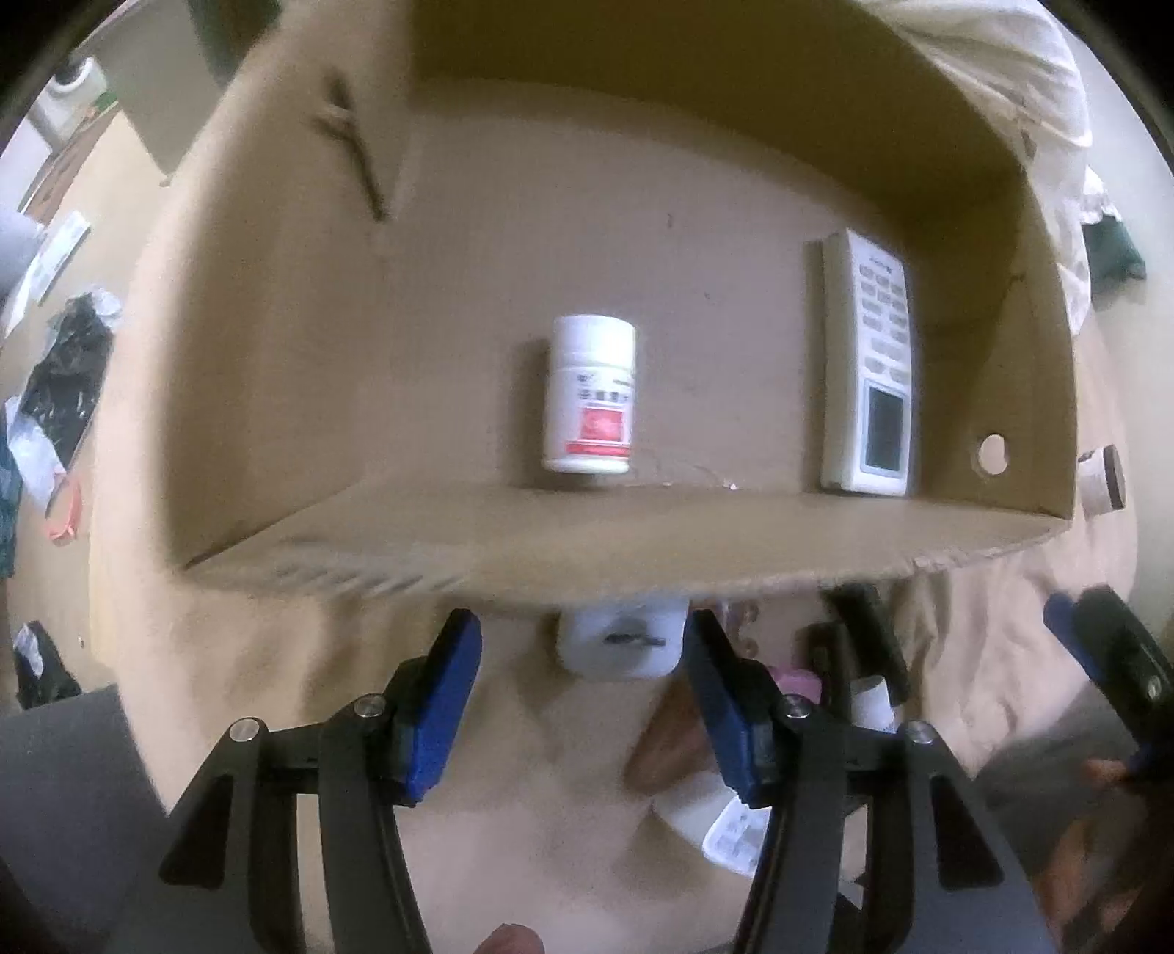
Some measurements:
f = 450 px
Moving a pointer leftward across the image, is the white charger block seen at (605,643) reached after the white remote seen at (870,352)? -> yes
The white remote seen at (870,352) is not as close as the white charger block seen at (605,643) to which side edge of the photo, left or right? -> left
